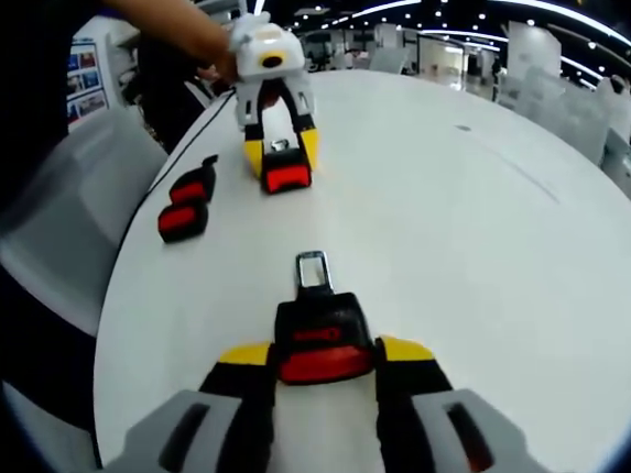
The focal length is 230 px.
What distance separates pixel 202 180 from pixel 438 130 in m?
0.400

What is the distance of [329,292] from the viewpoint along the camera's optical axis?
141mm

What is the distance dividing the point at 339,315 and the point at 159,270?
0.581ft

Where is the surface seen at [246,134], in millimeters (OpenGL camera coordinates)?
(-81, 118, -243)

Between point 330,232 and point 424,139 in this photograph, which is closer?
point 330,232

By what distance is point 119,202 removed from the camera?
10.80 inches

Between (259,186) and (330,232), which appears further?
(259,186)

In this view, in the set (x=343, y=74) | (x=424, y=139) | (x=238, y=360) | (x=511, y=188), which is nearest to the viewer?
(x=238, y=360)

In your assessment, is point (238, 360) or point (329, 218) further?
point (329, 218)

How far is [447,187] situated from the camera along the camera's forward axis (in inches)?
8.76

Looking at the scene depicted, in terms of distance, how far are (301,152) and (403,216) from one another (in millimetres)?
136

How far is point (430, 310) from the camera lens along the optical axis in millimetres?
131

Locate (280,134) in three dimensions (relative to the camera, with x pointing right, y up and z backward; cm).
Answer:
(-6.4, 18.5, -38.9)

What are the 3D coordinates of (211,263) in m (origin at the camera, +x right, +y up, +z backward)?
(-0.088, -0.023, -0.183)

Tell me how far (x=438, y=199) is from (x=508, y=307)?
0.128 metres

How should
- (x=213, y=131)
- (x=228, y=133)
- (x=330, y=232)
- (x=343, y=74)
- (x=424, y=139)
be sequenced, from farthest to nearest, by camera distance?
(x=343, y=74) → (x=213, y=131) → (x=228, y=133) → (x=424, y=139) → (x=330, y=232)

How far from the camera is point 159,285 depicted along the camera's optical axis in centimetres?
17.0

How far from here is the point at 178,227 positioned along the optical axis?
19.5 centimetres

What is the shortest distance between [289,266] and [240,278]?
3.9 cm

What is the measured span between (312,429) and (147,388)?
0.387 ft

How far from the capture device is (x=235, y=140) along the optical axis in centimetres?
40.8

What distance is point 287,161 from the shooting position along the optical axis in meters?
0.233

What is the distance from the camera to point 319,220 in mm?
205
